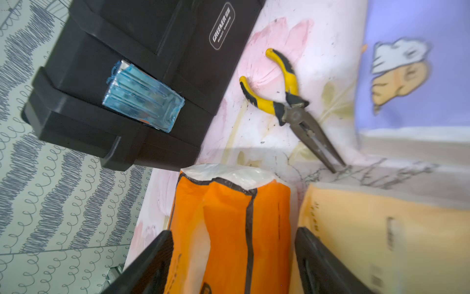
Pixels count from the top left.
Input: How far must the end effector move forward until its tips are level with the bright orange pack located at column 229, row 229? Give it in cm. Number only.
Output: 0.7
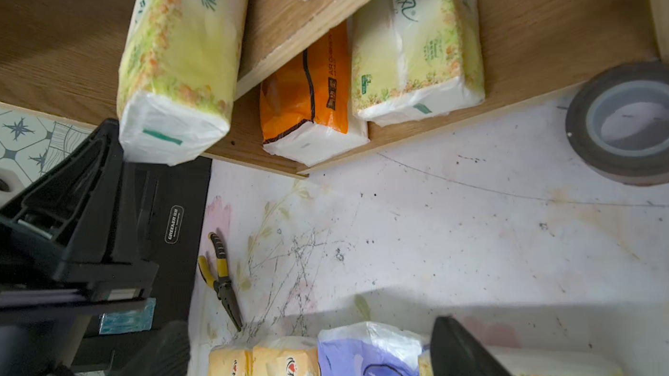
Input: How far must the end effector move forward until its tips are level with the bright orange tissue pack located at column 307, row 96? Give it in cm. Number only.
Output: 21.3
